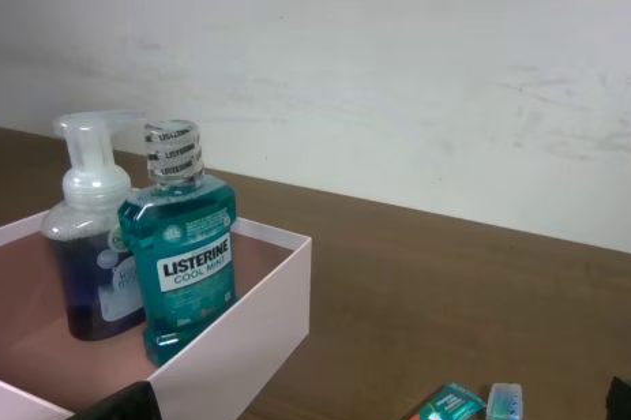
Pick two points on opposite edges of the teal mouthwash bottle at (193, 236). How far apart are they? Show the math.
Real span ≈ 6.3 cm
Edges: (131, 249), (229, 229)
Apparent span = √((229 - 131)² + (249 - 229)²) = 100 px
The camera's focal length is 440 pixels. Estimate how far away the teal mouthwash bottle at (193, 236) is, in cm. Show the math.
Depth = focal length · real span / apparent span = 440 · 6.3 / 100 = 27.7 cm
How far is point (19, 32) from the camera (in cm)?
70.0
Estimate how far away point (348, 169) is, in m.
0.648
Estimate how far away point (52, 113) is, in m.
0.756
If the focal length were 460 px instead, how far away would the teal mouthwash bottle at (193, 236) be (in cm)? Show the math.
Depth = focal length · real span / apparent span = 460 · 6.3 / 100 = 29.0 cm
